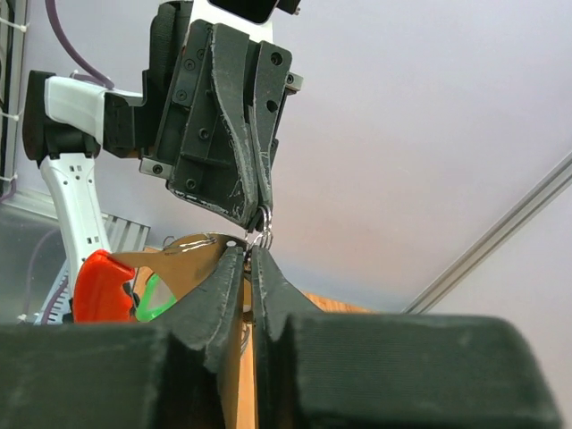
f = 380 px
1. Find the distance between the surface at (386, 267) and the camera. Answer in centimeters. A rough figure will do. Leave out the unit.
96
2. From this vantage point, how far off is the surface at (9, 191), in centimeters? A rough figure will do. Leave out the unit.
70
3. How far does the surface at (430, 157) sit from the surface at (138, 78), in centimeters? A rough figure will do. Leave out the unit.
57
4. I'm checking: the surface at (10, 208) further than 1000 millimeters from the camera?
no
